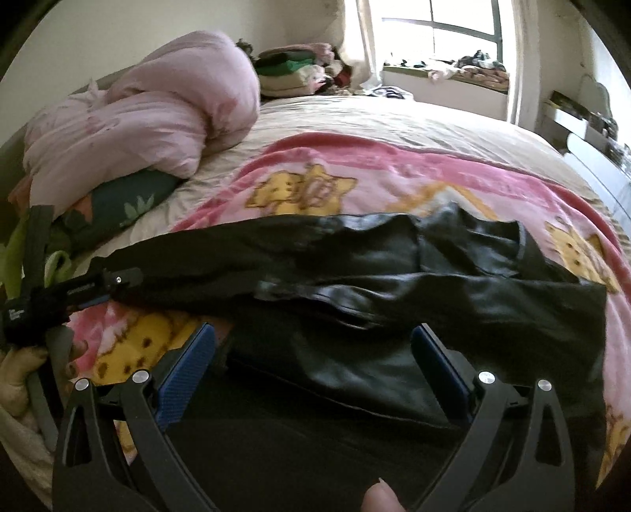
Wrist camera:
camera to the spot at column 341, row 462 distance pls Somewhere near 13 cm.
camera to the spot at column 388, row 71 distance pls Somewhere near 193 cm.
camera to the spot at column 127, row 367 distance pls Somewhere near 20 cm.
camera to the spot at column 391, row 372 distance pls Somewhere near 17 cm.
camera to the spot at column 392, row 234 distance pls Somewhere near 29 cm.
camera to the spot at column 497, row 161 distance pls Somewhere near 50 cm.
